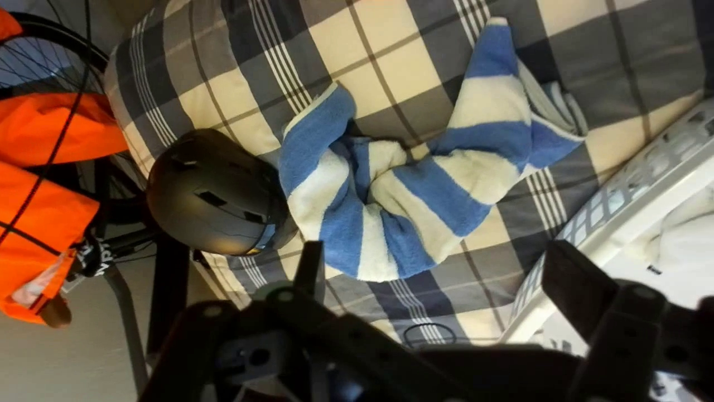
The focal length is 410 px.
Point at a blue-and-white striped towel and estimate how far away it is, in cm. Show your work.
Pixel: (339, 235)
Edges: (307, 239), (520, 60)
Size in pixels = √((520 - 307)² + (239 - 60)²) = 278 px
True size ≈ 40.5 cm
Depth = focal length × true size / size in pixels = 410 × 40.5 / 278 = 59.7 cm
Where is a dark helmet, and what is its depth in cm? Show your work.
Pixel: (215, 192)
Edges: (156, 159), (284, 241)
Size in pixels = √((284 - 156)² + (241 - 159)²) = 152 px
True size ≈ 29.0 cm
Depth = focal length × true size / size in pixels = 410 × 29.0 / 152 = 78.2 cm
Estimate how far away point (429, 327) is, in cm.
89.8
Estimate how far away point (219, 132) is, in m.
0.79
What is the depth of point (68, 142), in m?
1.03
